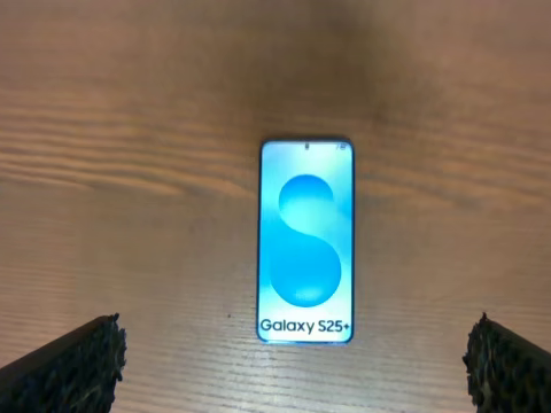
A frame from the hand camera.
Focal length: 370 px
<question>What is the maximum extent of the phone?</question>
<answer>Approx. 157 millimeters.</answer>
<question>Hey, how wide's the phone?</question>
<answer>Approx. 72 millimeters.</answer>
